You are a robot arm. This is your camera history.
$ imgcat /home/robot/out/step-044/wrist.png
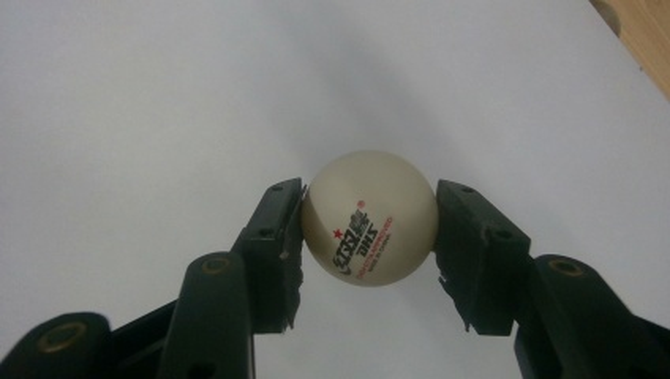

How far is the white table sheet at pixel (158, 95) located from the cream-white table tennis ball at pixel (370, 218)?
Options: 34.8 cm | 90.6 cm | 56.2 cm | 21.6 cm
21.6 cm
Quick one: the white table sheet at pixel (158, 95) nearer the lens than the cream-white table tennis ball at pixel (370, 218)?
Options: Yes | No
No
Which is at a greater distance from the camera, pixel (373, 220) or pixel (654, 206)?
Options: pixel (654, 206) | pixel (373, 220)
pixel (654, 206)
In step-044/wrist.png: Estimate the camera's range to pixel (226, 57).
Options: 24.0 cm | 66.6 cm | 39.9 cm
24.0 cm
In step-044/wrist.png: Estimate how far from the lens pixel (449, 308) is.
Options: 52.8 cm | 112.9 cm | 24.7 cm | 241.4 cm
24.7 cm
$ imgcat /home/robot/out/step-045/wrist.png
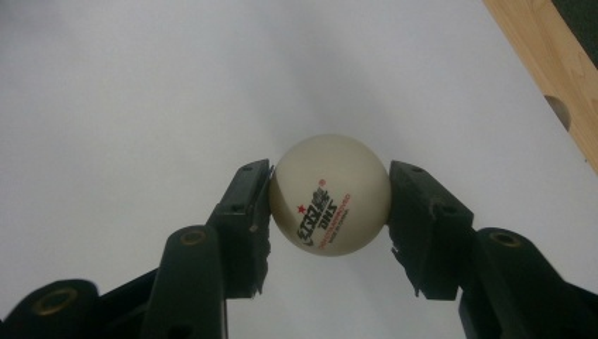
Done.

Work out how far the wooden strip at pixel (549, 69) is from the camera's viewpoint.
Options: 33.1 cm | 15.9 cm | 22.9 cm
33.1 cm
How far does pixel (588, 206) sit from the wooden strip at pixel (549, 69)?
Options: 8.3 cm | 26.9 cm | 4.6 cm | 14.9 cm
14.9 cm
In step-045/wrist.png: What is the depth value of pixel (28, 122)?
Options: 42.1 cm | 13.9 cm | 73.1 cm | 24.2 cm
24.2 cm
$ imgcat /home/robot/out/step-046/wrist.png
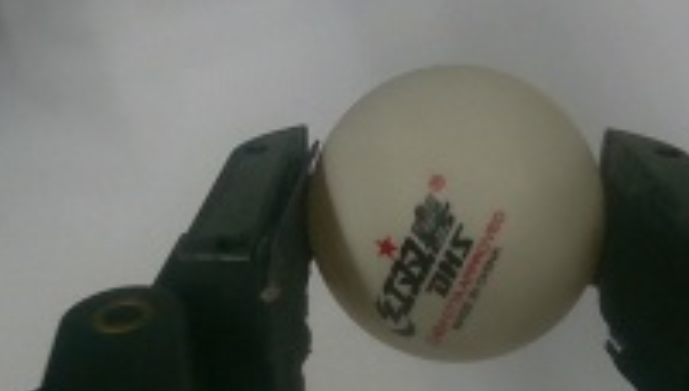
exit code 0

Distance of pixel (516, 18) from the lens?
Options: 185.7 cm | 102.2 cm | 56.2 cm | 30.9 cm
30.9 cm
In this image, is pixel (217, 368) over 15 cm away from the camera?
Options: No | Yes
No
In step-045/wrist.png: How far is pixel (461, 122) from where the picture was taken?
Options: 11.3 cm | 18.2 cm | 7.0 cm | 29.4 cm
29.4 cm
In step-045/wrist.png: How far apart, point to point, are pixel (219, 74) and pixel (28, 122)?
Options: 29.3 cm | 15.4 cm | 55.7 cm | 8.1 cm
15.4 cm
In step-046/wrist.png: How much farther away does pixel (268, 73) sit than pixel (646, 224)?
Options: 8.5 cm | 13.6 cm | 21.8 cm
21.8 cm
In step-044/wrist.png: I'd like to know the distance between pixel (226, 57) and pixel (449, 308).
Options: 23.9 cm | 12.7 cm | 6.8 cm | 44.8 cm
23.9 cm
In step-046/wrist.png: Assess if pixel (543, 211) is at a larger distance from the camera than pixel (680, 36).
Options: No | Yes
No
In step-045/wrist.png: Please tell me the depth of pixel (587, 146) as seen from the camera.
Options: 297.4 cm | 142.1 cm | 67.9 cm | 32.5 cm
32.5 cm
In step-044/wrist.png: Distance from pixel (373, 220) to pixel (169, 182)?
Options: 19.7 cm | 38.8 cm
19.7 cm
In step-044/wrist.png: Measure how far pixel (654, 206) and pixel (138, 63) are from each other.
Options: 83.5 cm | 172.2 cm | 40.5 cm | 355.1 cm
40.5 cm
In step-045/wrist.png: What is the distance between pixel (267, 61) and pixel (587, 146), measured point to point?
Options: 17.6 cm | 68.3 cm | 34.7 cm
34.7 cm
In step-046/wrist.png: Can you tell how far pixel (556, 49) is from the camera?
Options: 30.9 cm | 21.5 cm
30.9 cm
